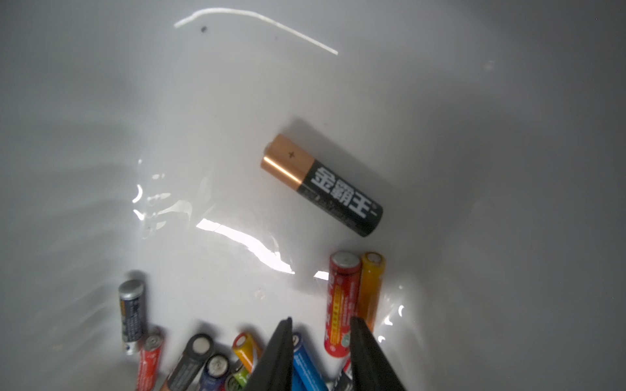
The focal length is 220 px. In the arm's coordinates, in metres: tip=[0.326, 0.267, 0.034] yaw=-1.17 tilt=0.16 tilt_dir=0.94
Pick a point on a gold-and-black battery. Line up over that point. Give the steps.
Gold-and-black battery: pixel (301, 171)
Spot straight below the gripper: (319, 293)
Offset right in the image ≈ -0.007 m
Offset up in the image ≈ 0.061 m
Image right, in the arm's axes = (cos(yaw), sin(yaw)) = (cos(-1.17), sin(-1.17)) = (0.390, -0.921)
Image up, in the arm's axes = (-sin(yaw), cos(yaw)) = (0.921, 0.390)
Move = offset right · image right + offset up · image up = -0.007 · (0.390, -0.921) + 0.061 · (0.921, 0.390) = (0.053, 0.030) m
Goal = tip + move = (0.326, 0.267) + (0.053, 0.030) = (0.379, 0.297) m
Length of the move = √(0.053² + 0.030²) = 0.061 m
Lined up before the move (within 0.02 m)? 0.061 ≥ 0.02, so no
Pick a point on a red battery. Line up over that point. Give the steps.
Red battery: pixel (344, 270)
Spot straight below the gripper: (319, 293)
Offset right in the image ≈ 0.011 m
Offset up in the image ≈ 0.021 m
Image right, in the arm's axes = (cos(yaw), sin(yaw)) = (cos(-1.17), sin(-1.17)) = (0.390, -0.921)
Image up, in the arm's axes = (-sin(yaw), cos(yaw)) = (0.921, 0.390)
Move = offset right · image right + offset up · image up = 0.011 · (0.390, -0.921) + 0.021 · (0.921, 0.390) = (0.024, -0.002) m
Goal = tip + move = (0.326, 0.267) + (0.024, -0.002) = (0.350, 0.265) m
Length of the move = √(0.024² + (-0.002)²) = 0.024 m
Lined up before the move (within 0.02 m)? 0.024 ≥ 0.02, so no
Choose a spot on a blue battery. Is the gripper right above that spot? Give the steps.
Blue battery: pixel (307, 371)
Spot straight below the gripper: (319, 293)
Offset right in the image ≈ -0.006 m
Offset up in the image ≈ -0.044 m
Image right, in the arm's axes = (cos(yaw), sin(yaw)) = (cos(-1.17), sin(-1.17)) = (0.390, -0.921)
Image up, in the arm's axes = (-sin(yaw), cos(yaw)) = (0.921, 0.390)
Move = offset right · image right + offset up · image up = -0.006 · (0.390, -0.921) + (-0.044) · (0.921, 0.390) = (-0.043, -0.012) m
Goal = tip + move = (0.326, 0.267) + (-0.043, -0.012) = (0.283, 0.255) m
Length of the move = √((-0.043)² + (-0.012)²) = 0.045 m
Lined up (within 0.02 m)? 0.045 ≥ 0.02, so no
